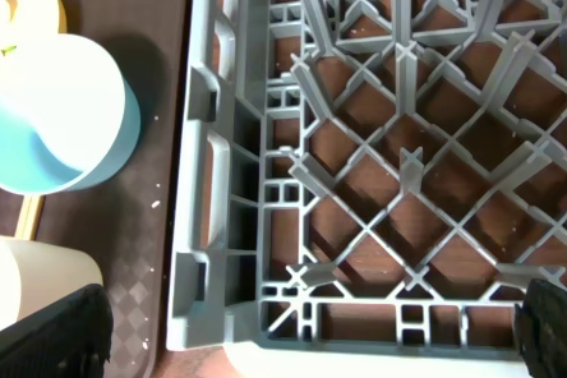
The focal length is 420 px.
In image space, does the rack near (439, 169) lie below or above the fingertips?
above

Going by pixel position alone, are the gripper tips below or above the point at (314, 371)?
above

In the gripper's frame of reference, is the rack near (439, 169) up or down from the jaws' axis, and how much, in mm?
down by 42 mm

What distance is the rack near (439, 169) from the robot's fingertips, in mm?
198 mm

